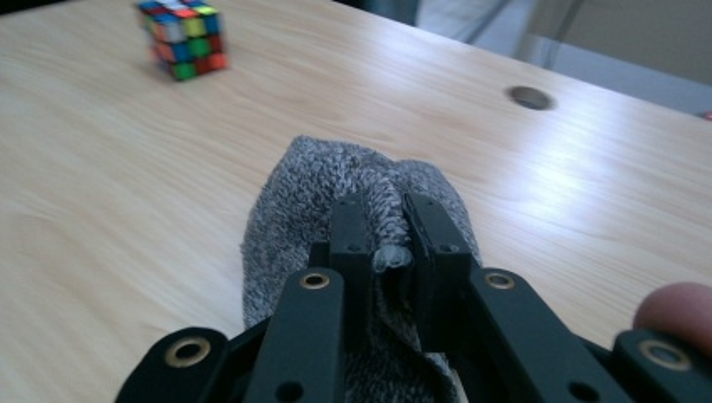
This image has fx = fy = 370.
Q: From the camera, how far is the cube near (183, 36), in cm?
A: I'd estimate 33.2 centimeters.
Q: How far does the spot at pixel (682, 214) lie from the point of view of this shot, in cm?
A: Close to 27.8 centimeters.
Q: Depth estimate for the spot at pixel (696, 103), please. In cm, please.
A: Depth: 128.7 centimeters.
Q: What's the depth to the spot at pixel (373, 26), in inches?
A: Roughly 19.2 inches from the viewpoint.
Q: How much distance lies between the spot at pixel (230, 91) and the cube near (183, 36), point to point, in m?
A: I'd say 0.062 meters.
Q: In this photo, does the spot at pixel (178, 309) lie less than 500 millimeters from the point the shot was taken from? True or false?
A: true
